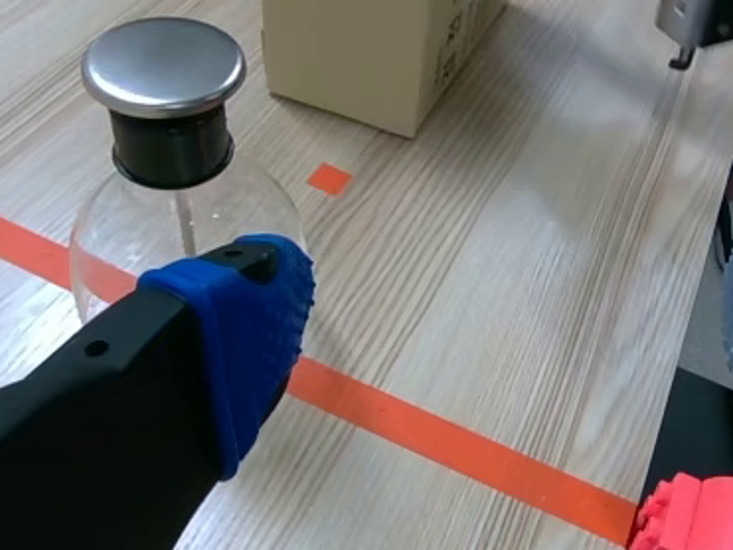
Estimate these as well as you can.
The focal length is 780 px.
As the crow flies, the surface at (573,412) to the surface at (226,179) is eighteen centimetres.
As the crow flies, the surface at (149,252) to the surface at (508,167) is twenty-three centimetres.
As the crow flies, the surface at (564,274) to the surface at (599,331) is four centimetres.
